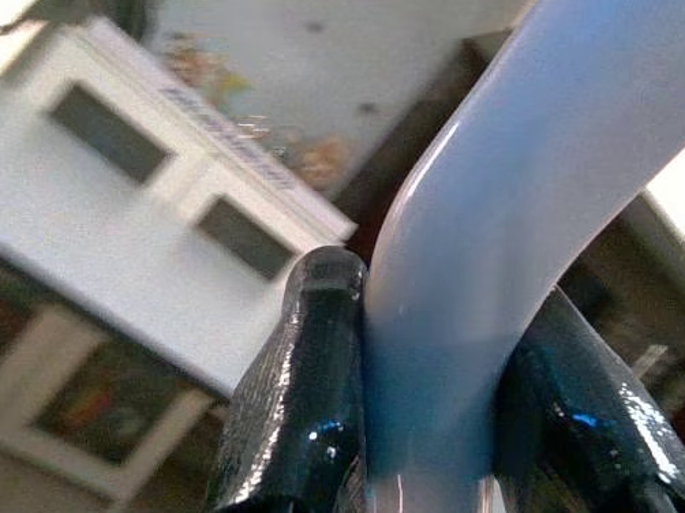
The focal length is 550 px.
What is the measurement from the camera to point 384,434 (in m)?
0.077

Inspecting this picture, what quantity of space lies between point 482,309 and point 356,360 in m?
0.017

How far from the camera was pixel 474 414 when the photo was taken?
0.073 m

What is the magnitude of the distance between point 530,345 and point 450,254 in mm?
15

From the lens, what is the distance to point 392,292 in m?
0.070

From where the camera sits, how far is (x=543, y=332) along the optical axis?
66 millimetres

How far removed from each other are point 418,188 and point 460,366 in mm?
23

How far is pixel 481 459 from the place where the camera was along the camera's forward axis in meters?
0.076

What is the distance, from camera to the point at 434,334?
0.069 m

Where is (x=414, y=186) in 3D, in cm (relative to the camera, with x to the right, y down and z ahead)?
(0.9, -0.9, 6.8)

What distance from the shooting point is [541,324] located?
0.068m

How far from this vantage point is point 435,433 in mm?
75

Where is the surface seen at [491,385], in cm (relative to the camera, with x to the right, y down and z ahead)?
(1.9, 1.7, 7.1)

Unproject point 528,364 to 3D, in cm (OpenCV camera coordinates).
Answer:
(2.2, 1.3, 6.5)

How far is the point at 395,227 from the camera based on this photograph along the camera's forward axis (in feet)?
0.233

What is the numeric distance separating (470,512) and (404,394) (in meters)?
0.022

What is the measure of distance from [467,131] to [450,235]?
0.012 m
